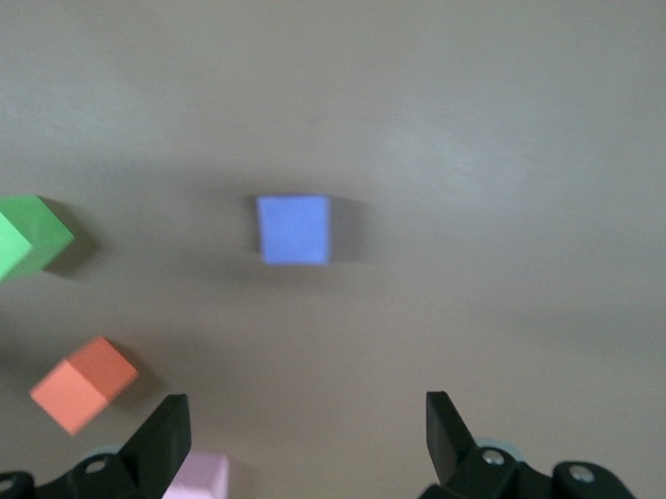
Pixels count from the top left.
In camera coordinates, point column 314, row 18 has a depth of 0.387 m.
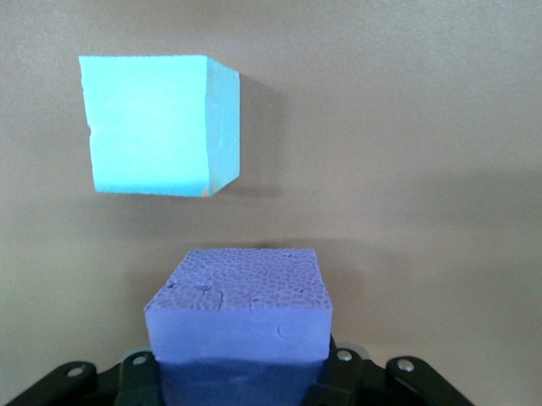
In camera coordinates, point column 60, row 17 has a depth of 0.185 m.
